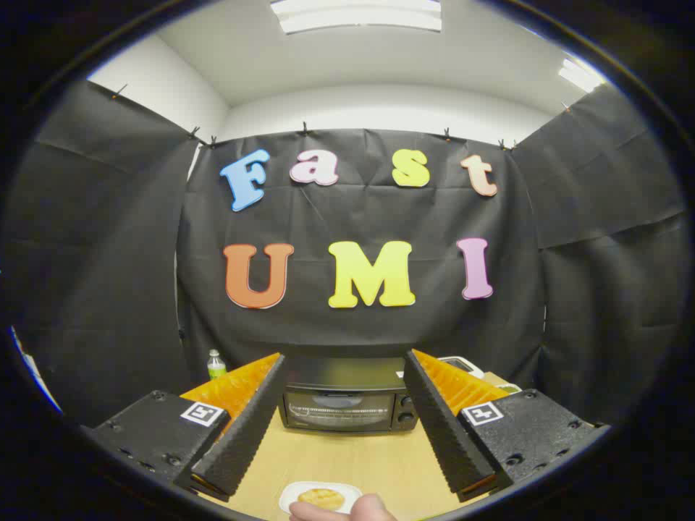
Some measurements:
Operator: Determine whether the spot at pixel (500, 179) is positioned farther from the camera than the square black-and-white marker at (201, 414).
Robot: Yes
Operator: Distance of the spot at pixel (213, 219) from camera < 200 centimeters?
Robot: Yes
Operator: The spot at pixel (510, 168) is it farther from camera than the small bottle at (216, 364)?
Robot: Yes
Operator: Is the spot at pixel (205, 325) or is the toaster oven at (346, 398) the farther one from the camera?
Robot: The spot at pixel (205, 325)
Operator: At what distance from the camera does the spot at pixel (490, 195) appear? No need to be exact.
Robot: 1.06 meters
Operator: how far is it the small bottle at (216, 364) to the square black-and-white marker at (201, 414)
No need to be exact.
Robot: 0.69 meters
